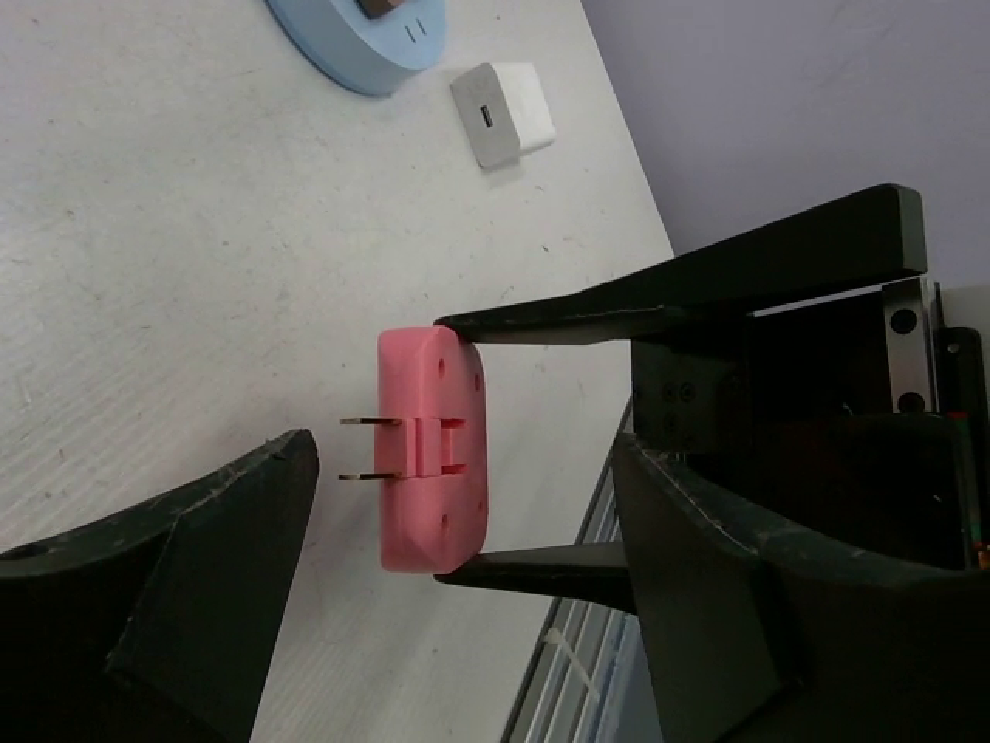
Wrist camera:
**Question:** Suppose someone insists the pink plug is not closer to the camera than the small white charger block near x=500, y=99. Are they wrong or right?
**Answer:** Wrong

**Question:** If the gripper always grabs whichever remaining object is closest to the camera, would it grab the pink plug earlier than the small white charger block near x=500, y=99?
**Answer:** Yes

